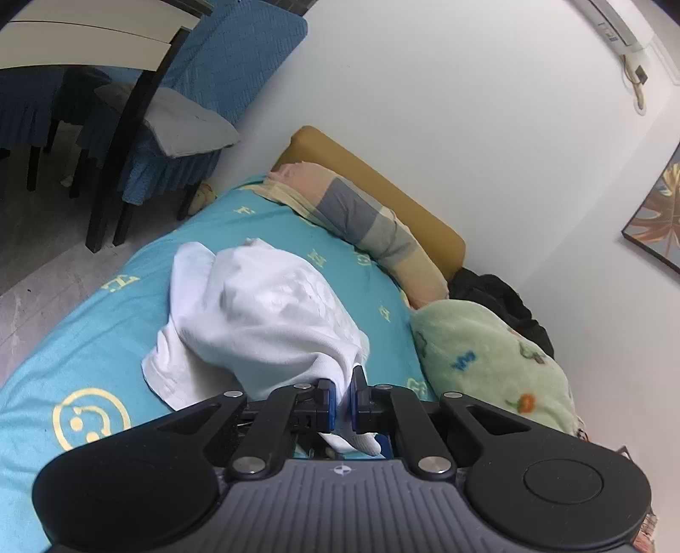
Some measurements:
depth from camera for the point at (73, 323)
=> about 25.3 centimetres
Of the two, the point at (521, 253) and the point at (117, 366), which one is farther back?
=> the point at (521, 253)
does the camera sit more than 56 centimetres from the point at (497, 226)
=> yes
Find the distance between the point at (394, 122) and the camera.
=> about 110.5 centimetres
